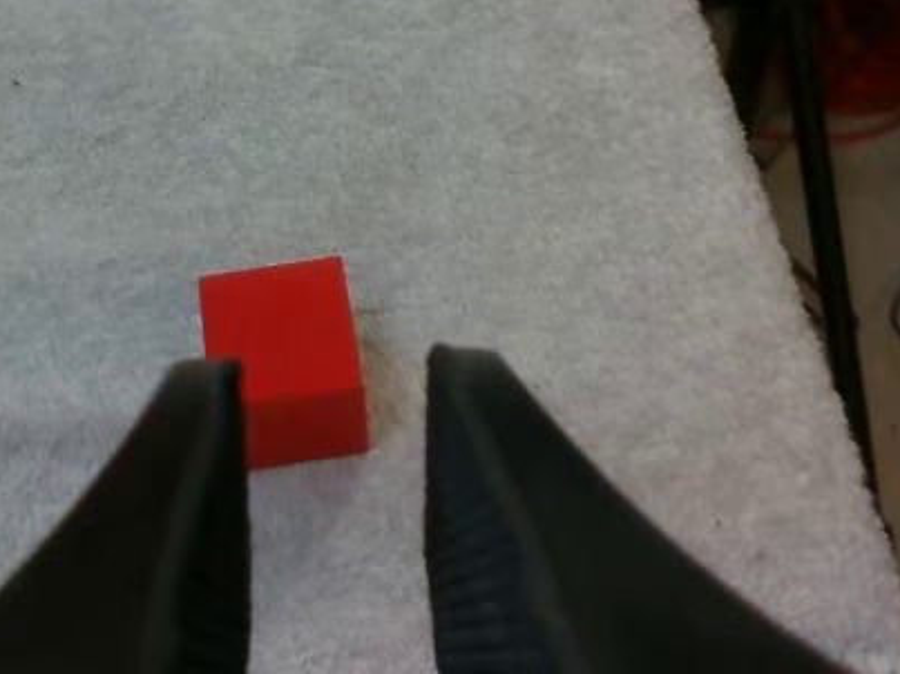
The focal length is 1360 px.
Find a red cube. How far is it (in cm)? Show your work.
Location: (286, 358)
Endpoints: (271, 267), (300, 463)
Span in pixels = √((300 - 271)² + (463 - 267)²) = 198 px
Real span ≈ 5.4 cm
Distance from the camera = focal length · real span / span in pixels = 1360 · 5.4 / 198 = 37.1 cm
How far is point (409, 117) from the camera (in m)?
0.44
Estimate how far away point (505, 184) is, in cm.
41.9
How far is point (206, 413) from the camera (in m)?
0.10
